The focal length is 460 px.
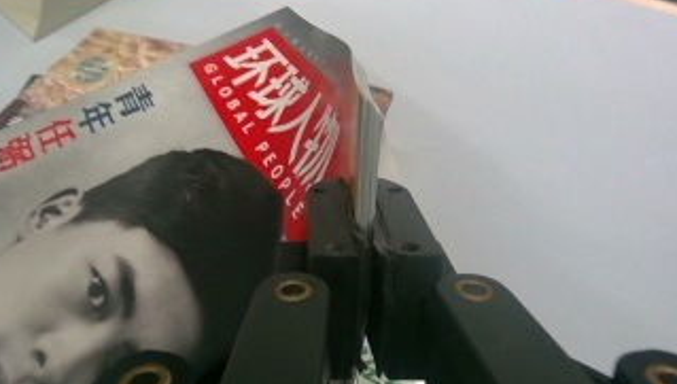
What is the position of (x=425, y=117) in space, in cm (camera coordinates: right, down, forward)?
(4.9, -4.2, 26.6)

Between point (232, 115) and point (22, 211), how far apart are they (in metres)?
0.10

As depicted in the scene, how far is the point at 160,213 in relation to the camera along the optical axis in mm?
185

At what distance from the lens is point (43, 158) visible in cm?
20.3

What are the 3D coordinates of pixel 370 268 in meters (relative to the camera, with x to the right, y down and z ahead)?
(0.006, 0.014, 0.084)

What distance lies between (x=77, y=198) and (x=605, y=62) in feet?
1.00

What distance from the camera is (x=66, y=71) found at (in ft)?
0.80

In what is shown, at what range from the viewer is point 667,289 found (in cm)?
21.4

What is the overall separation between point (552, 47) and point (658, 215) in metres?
0.12

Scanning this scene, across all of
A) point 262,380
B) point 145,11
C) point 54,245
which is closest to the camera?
point 262,380

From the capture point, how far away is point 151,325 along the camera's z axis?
0.16 m

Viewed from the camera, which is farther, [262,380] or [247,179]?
[247,179]

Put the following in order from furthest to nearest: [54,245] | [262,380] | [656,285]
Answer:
[656,285], [54,245], [262,380]

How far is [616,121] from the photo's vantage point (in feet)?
0.87

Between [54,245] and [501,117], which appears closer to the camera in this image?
[54,245]

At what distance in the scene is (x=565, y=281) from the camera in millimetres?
216

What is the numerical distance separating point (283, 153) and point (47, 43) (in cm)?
21.6

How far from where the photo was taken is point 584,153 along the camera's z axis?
0.832ft

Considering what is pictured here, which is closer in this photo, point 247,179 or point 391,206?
point 391,206

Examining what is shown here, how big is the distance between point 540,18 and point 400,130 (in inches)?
5.49

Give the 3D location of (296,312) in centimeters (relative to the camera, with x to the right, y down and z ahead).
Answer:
(-0.6, 1.7, 6.5)

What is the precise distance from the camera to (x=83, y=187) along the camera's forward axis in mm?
195

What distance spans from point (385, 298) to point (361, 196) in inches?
0.89
